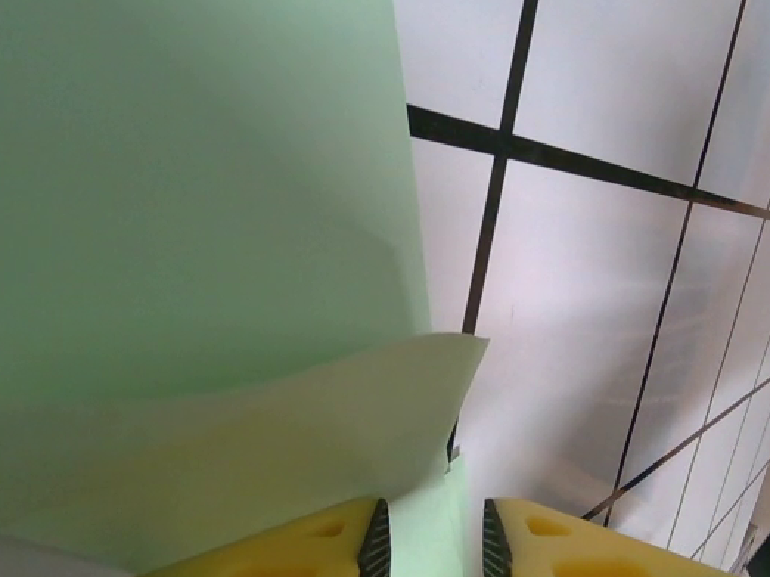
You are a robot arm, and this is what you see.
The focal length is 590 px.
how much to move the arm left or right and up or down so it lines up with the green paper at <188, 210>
Left: 1.0 inches, up: 2.2 inches
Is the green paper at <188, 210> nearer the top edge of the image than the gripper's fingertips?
Yes
